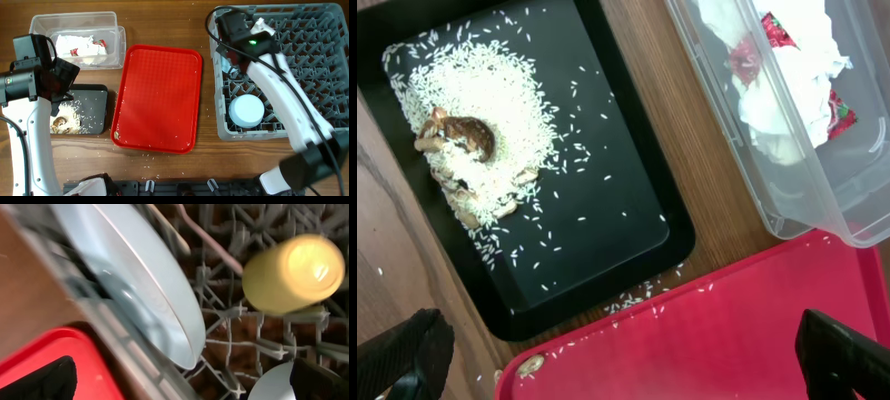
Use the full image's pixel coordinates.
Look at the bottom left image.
Please, the length of the yellow-green cup at (294, 274), in centimeters? Leave out the unit.
Answer: 10.4
gripper aperture needed for the yellow-green cup at (294, 274), in centimeters? Leave out the unit.
Answer: 5.9
Which lies at the greater depth: the yellow-green cup at (294, 274) or the white utensil at (193, 223)?
Answer: white utensil
